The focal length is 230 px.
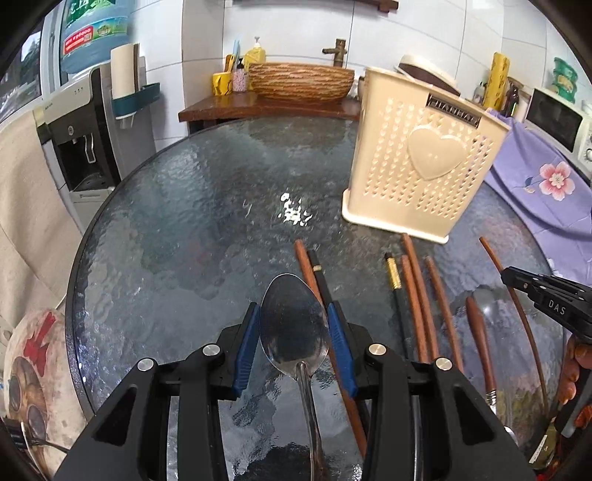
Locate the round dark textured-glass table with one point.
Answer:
(192, 222)

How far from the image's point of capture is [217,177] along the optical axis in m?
0.28

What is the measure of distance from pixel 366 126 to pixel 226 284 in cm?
17.2

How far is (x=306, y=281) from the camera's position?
17.8 cm

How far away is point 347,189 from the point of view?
282 millimetres

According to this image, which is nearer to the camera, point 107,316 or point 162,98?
point 107,316

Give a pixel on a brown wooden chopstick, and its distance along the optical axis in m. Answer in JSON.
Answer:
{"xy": [304, 263], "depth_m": 0.188}

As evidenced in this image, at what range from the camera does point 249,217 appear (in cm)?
23.0

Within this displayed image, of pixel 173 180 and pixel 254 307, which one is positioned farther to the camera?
pixel 173 180

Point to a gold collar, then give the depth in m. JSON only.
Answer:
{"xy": [394, 278], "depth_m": 0.180}

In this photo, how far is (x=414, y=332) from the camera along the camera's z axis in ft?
0.49

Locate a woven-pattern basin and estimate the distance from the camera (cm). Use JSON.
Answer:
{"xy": [300, 80], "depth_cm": 54.2}

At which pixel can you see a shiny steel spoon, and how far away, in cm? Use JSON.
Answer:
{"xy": [294, 326], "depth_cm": 11.3}

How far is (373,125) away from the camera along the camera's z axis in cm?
15.6

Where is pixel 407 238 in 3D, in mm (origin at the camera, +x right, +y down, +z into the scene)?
(116, -11, 215)

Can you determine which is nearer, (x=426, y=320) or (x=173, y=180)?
(x=426, y=320)

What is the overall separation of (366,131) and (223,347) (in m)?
0.18

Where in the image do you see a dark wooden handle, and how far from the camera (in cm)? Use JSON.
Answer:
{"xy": [477, 329], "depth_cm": 14.2}

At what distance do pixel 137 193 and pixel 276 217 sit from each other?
0.681 feet

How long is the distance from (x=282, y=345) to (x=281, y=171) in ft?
0.82

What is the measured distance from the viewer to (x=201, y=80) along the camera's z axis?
2.150 ft

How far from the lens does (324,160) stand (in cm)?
33.8

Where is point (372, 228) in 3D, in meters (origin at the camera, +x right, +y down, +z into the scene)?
(0.082, -0.021, 0.232)
